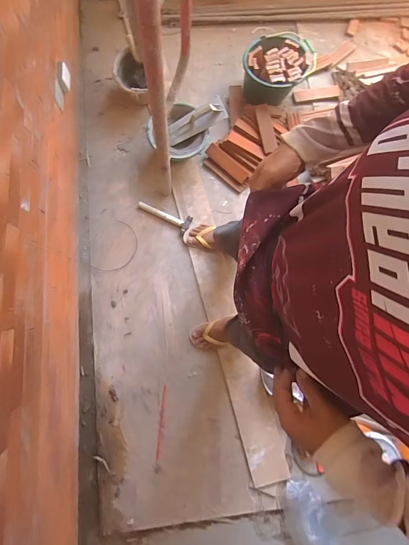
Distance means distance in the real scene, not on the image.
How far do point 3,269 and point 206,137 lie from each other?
0.950m

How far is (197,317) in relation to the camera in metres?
1.353

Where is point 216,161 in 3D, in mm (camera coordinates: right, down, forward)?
(44, -551, 1430)

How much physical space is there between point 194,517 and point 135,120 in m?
1.633

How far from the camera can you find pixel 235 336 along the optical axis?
0.885m

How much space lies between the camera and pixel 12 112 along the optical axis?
0.669 metres

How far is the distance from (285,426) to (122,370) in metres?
0.987

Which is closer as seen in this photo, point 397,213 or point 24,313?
point 397,213

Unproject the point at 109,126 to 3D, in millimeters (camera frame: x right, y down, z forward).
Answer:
(-474, -727, 1366)

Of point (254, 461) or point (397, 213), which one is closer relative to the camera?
point (397, 213)

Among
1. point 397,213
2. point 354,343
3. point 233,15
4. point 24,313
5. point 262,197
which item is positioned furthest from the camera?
point 233,15

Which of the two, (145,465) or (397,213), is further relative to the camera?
(145,465)

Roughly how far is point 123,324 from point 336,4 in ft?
6.707

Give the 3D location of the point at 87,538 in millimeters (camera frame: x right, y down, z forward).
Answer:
(-430, 889, 1242)

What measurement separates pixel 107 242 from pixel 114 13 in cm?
124.9

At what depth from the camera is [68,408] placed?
1.289 meters

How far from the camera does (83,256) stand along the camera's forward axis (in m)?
1.318

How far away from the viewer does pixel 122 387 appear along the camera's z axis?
1307 millimetres

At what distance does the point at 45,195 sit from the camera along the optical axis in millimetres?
888

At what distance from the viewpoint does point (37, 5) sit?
0.831m

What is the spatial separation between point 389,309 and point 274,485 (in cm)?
135.6

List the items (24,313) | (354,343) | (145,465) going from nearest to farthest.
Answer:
1. (354,343)
2. (24,313)
3. (145,465)

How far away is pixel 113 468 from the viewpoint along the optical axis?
4.241ft
